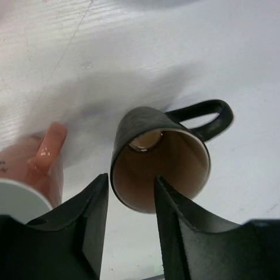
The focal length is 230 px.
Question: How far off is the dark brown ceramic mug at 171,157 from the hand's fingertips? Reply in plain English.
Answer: roughly 5.7 cm

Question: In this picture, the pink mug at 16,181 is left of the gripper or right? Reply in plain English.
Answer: Left!

